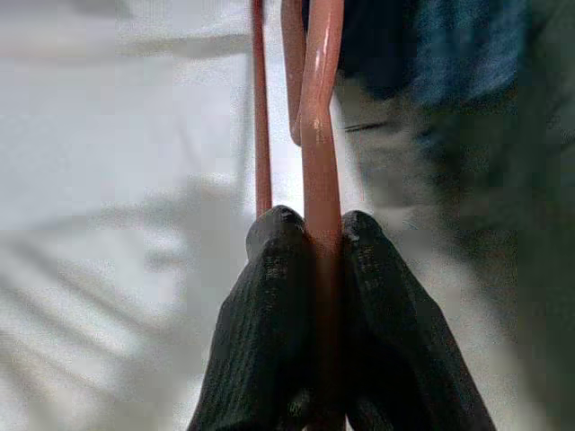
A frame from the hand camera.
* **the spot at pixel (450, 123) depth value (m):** 0.938
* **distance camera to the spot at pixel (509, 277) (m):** 0.808
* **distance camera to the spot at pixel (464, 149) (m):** 0.903
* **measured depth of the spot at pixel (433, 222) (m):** 0.972
